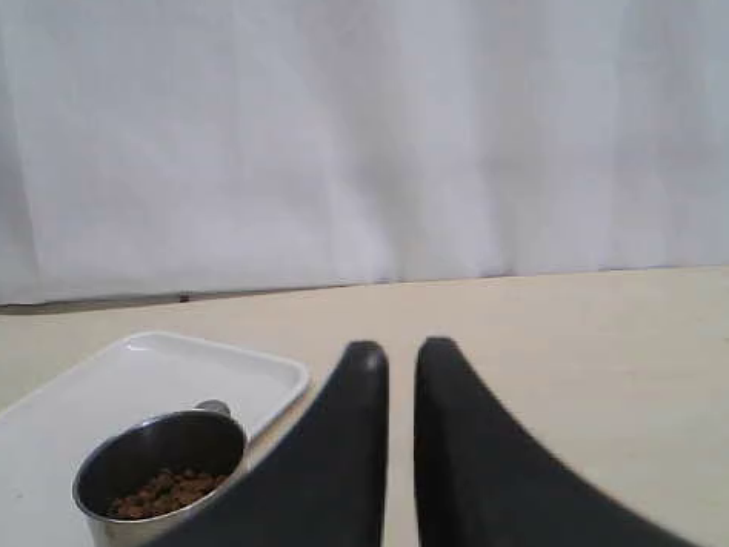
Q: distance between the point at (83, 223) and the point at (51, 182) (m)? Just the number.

0.042

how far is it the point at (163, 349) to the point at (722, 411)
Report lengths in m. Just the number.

0.399

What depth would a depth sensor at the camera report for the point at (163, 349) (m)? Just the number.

0.599

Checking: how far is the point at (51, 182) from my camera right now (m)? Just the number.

0.607

